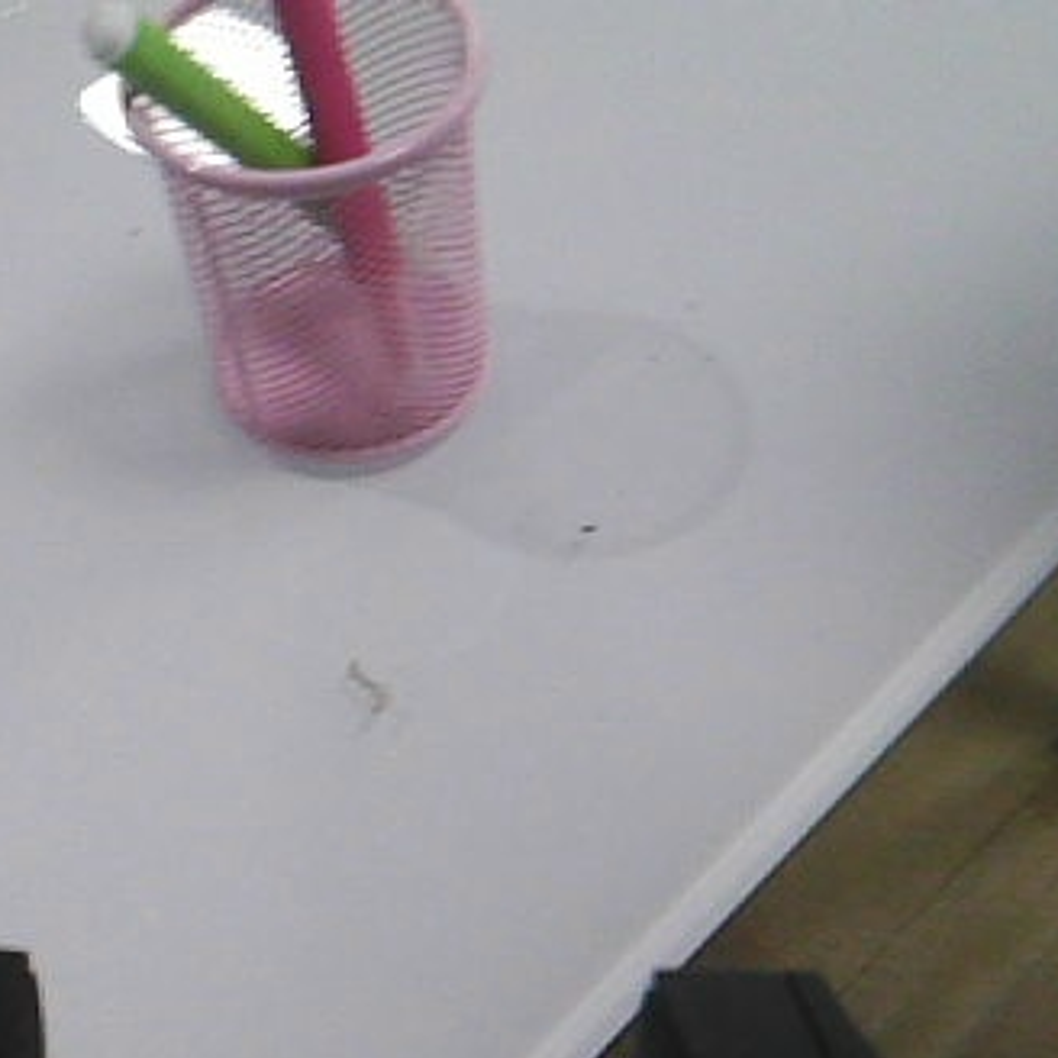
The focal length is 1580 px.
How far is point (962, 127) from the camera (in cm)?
48.1
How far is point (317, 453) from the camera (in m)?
0.436
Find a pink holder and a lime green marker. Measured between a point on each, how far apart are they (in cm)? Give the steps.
Pink holder: pixel (333, 275), depth ~ 38.1 cm
Lime green marker: pixel (204, 114), depth ~ 37.6 cm
Gap in the image plane ~ 4.8 cm
Depth gap = 38.1 - 37.6 = 0.5 cm
Straight-line distance = sqrt(gap in the image plane**2 + depth gap**2) = sqrt(4.8**2 + 0.5**2) = 4.8 cm
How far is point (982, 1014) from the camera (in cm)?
111.8
